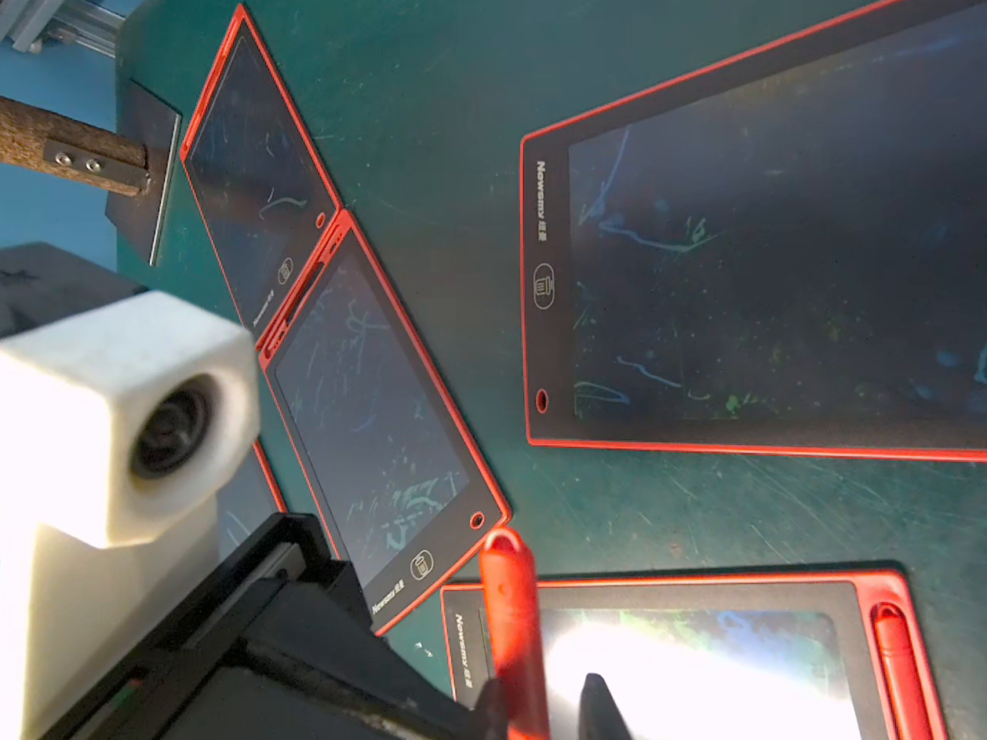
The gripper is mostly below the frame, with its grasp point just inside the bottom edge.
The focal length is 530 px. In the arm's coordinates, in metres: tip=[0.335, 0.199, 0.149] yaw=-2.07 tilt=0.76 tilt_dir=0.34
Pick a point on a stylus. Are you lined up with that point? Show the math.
Stylus: pixel (910, 712)
Where the gripper would land if it went straight down: (750, 565)
Offset right in the picture ≈ 0.051 m
Offset up in the picture ≈ -0.039 m
Picture right, in the arm's axes = (cos(yaw), sin(yaw)) = (cos(-2.07), sin(-2.07)) = (-0.479, -0.878)
Picture up, in the arm's axes = (-sin(yaw), cos(yaw)) = (0.878, -0.479)
Move = offset right * picture right + offset up * picture up = 0.051 * (-0.479, -0.878) + (-0.039) * (0.878, -0.479) = (-0.059, -0.026) m
New position = tip + move = (0.335, 0.199) + (-0.059, -0.026) = (0.276, 0.173) m
Distance to move = sqrt((-0.059)^2 + (-0.026)^2) = 0.064 m
Lined up (within 0.02 m)? 0.064 >= 0.02, so no
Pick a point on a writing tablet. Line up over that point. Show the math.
Writing tablet: pixel (879, 242)
Where the gripper would land if it went straight down: (750, 565)
Offset right in the picture ≈ 0.043 m
Offset up in the picture ≈ 0.110 m
Picture right, in the arm's axes = (cos(yaw), sin(yaw)) = (cos(-2.07), sin(-2.07)) = (-0.479, -0.878)
Picture up, in the arm's axes = (-sin(yaw), cos(yaw)) = (0.878, -0.479)
Move = offset right * picture right + offset up * picture up = 0.043 * (-0.479, -0.878) + 0.110 * (0.878, -0.479) = (0.076, -0.090) m
New position = tip + move = (0.335, 0.199) + (0.076, -0.090) = (0.411, 0.109) m
Distance to move = sqrt(0.076^2 + (-0.090)^2) = 0.118 m
Lined up before moving (within 0.02 m)? 0.118 >= 0.02, so no
